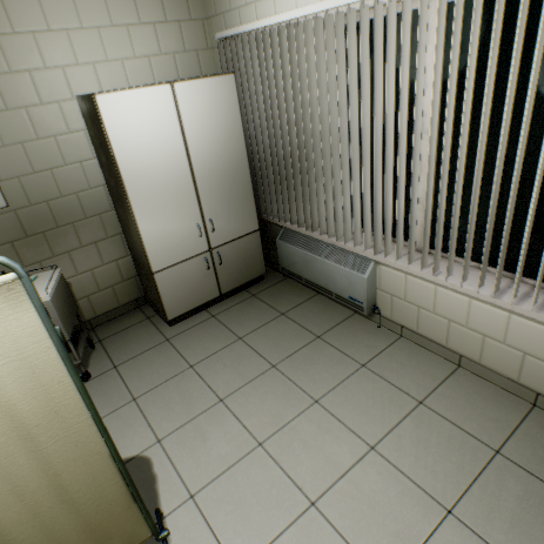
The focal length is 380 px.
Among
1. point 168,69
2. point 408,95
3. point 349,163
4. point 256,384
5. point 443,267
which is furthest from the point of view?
point 168,69

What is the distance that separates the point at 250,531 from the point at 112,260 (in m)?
2.77

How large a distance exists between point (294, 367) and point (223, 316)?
1040 millimetres

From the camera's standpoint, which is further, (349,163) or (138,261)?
(138,261)

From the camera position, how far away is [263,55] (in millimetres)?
2968

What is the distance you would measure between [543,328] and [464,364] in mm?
672

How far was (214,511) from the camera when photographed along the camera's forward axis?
2135 millimetres

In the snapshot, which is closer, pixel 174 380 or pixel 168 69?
pixel 174 380

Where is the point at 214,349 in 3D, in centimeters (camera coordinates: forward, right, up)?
(335, -51, -69)

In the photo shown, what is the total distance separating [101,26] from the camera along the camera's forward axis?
3.11 m

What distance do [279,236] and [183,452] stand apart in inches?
87.5

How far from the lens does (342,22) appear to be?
240cm

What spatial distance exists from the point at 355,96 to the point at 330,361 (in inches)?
77.7

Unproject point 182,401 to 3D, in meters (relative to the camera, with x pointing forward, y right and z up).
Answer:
(2.87, -0.68, -0.98)

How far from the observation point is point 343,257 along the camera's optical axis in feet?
10.8

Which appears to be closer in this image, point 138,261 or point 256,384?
point 256,384

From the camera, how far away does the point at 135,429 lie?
2703mm

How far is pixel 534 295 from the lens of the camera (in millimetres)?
2045

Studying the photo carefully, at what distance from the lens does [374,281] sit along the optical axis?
10.3 feet

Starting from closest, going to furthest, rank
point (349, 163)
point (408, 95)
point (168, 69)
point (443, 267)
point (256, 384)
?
1. point (408, 95)
2. point (443, 267)
3. point (256, 384)
4. point (349, 163)
5. point (168, 69)

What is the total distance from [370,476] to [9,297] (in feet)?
6.69

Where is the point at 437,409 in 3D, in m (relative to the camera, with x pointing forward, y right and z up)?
(2.52, 1.10, -0.91)

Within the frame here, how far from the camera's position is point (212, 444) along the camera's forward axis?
2.51 m
